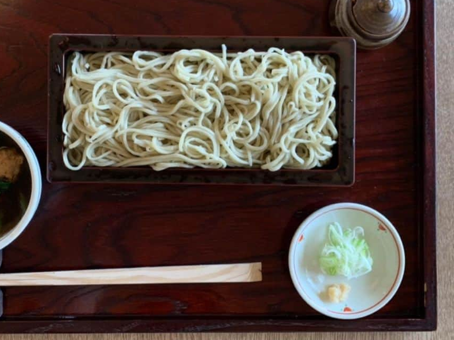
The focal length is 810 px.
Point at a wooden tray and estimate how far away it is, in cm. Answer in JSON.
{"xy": [162, 222], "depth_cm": 60.0}
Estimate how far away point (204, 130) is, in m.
0.568
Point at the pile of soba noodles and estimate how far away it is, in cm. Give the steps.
Position in the image: (199, 109)
Edge pixels: (67, 111), (333, 109)
Span in pixels = sqrt((333 - 67)^2 + (111 - 109)^2) = 266 px
Real span ≈ 18.7 cm
Depth = focal length * real span / span in pixels = 810 * 18.7 / 266 = 56.9 cm
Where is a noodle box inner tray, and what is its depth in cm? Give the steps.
Position in the image: (204, 175)
Edge pixels: (49, 104), (352, 116)
Span in pixels = sqrt((352 - 49)^2 + (116 - 104)^2) = 303 px
Real span ≈ 21.0 cm
Depth = focal length * real span / span in pixels = 810 * 21.0 / 303 = 56.1 cm
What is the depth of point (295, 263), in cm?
59.1
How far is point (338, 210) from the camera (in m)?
0.593
